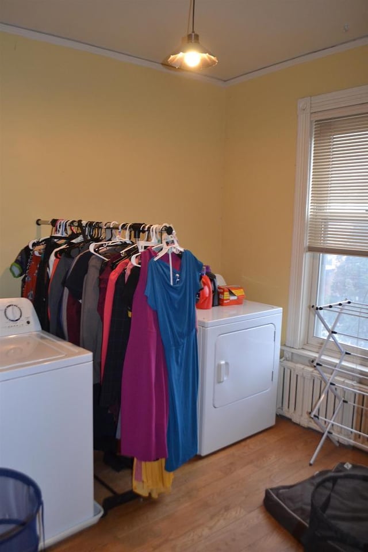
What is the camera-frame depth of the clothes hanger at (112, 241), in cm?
236.5
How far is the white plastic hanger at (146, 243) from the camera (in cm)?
216.2
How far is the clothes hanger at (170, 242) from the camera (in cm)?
213.3
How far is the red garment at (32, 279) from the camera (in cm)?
261.5
